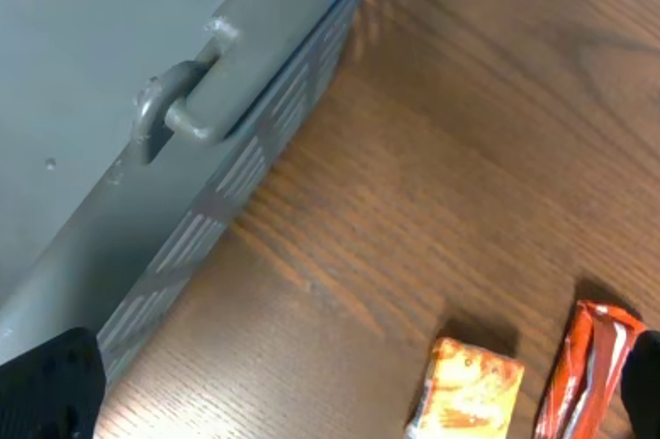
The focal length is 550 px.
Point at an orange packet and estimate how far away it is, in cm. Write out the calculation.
Position in the image: (458, 427)
Opposite edges: (422, 399), (508, 422)
Size in the image = sqrt((508 - 422)**2 + (422 - 399)**2) = 89 px
True size ~ 5.3 cm
Distance = focal length * true size / size in the image = 550 * 5.3 / 89 = 32.8 cm
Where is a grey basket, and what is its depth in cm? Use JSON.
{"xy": [36, 180], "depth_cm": 32.0}
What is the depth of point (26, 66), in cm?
33.1
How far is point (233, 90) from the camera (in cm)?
14.5
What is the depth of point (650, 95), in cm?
40.3
